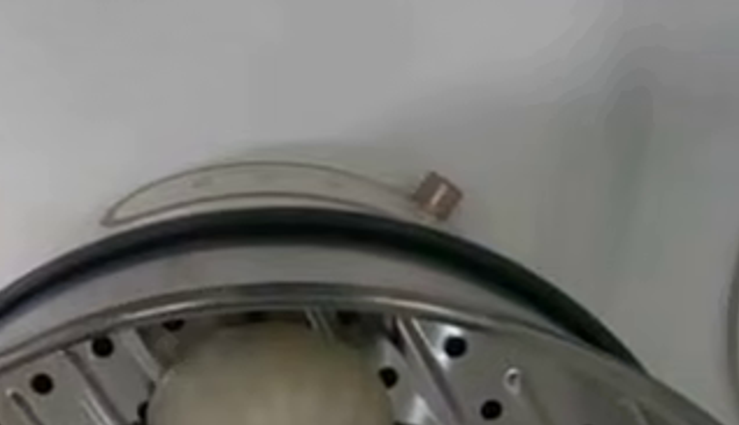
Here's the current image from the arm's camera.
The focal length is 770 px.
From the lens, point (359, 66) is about 0.366 m away.
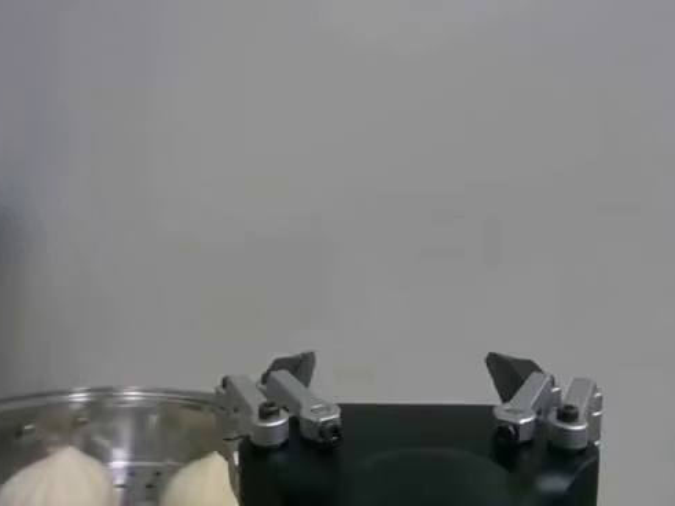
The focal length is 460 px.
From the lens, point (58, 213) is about 0.920 m away.
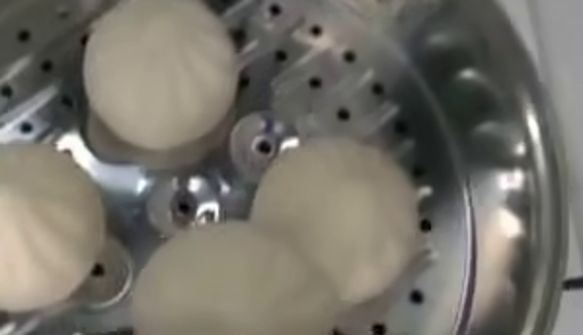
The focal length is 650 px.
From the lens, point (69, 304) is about 0.283 m away.
